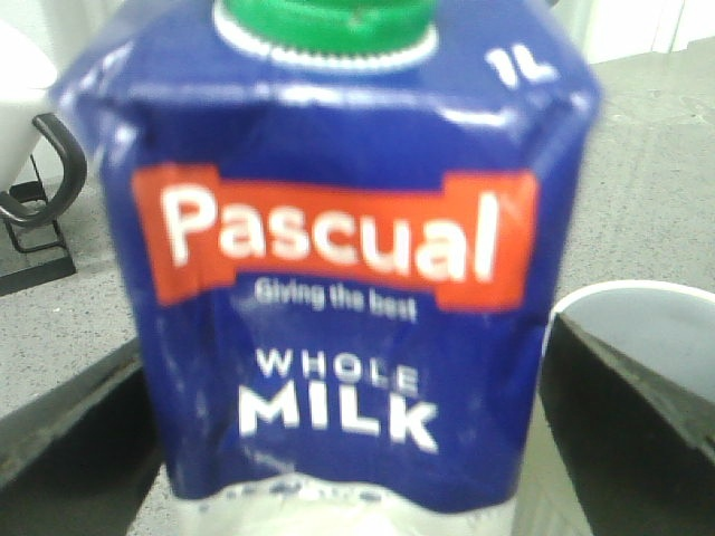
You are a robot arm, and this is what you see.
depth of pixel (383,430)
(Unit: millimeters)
about 79 millimeters
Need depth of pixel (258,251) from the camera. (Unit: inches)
about 2.6 inches
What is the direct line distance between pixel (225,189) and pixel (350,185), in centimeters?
about 1.4 centimeters
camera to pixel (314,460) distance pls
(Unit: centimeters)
about 8.4 centimeters
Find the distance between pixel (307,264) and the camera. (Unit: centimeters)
about 6.7 centimeters
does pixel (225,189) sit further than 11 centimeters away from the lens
no
